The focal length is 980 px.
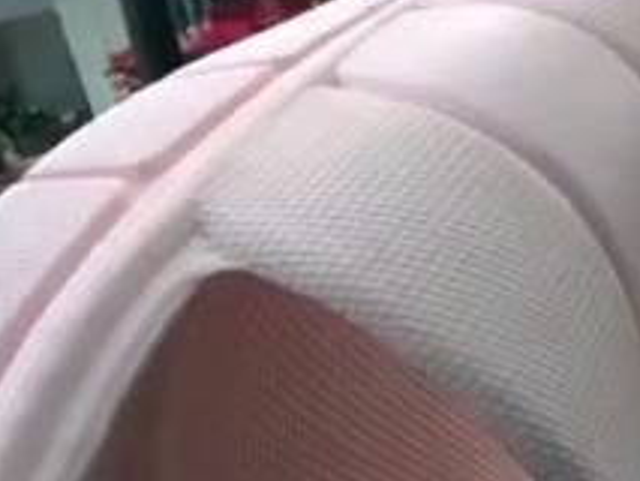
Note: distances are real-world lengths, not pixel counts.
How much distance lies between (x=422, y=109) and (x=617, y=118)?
0.03 meters

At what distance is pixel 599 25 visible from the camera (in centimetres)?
10.9

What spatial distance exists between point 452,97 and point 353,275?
0.02 m

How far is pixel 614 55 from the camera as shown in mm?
107

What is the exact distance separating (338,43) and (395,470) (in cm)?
5.5

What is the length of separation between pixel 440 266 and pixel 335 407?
0.153 ft

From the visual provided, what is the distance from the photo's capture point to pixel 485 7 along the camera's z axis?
0.11 m

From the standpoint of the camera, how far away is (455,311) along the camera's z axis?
0.07 meters

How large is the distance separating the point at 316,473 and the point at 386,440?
0.01m

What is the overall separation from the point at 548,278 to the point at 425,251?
0.46 inches

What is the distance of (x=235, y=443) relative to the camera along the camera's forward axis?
0.11 metres

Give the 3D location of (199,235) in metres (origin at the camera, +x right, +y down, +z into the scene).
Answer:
(-0.009, 0.000, 0.083)

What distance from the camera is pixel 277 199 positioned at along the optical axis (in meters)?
0.08

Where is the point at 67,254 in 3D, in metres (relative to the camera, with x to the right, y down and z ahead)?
(-0.020, 0.001, 0.086)

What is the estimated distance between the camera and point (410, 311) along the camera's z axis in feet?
0.24

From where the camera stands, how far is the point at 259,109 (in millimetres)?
91

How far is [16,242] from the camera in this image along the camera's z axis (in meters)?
0.09

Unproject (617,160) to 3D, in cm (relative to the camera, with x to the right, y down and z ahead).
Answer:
(3.0, -0.8, 9.6)
